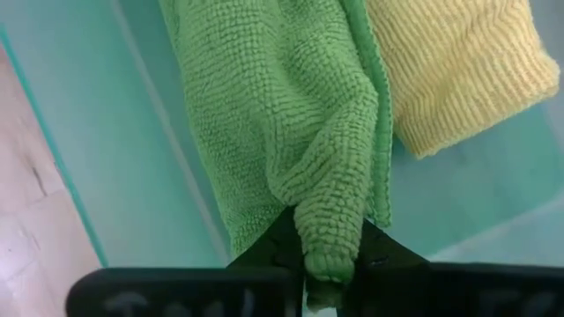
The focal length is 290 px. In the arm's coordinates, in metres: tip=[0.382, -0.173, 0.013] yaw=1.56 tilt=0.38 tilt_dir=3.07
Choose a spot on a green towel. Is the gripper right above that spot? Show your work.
Green towel: pixel (286, 92)
Spot straight below the gripper: (310, 208)
Gap right in the image ≈ -0.009 m
Gap up in the image ≈ 0.041 m
Image right, in the arm's axes = (cos(yaw), sin(yaw)) = (cos(1.56), sin(1.56)) = (0.011, 1.000)
Image up, in the arm's axes = (-sin(yaw), cos(yaw)) = (-1.000, 0.011)
Move = gap right × image right + gap up × image up = -0.009 × (0.011, 1.000) + 0.041 × (-1.000, 0.011) = (-0.041, -0.009) m
New position = tip + move = (0.382, -0.173) + (-0.041, -0.009) = (0.341, -0.182) m
Distance to move = √((-0.041)² + (-0.009)²) = 0.042 m
Lined up (within 0.02 m)? 0.042 ≥ 0.02, so no
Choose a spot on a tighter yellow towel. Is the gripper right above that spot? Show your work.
Tighter yellow towel: pixel (472, 70)
Spot straight below the gripper: (310, 208)
Gap right in the image ≈ 0.062 m
Gap up in the image ≈ 0.054 m
Image right, in the arm's axes = (cos(yaw), sin(yaw)) = (cos(1.56), sin(1.56)) = (0.011, 1.000)
Image up, in the arm's axes = (-sin(yaw), cos(yaw)) = (-1.000, 0.011)
Move = gap right × image right + gap up × image up = 0.062 × (0.011, 1.000) + 0.054 × (-1.000, 0.011) = (-0.053, 0.063) m
New position = tip + move = (0.382, -0.173) + (-0.053, 0.063) = (0.329, -0.110) m
Distance to move = √((-0.053)² + 0.063²) = 0.082 m
Lined up (within 0.02 m)? 0.082 ≥ 0.02, so no
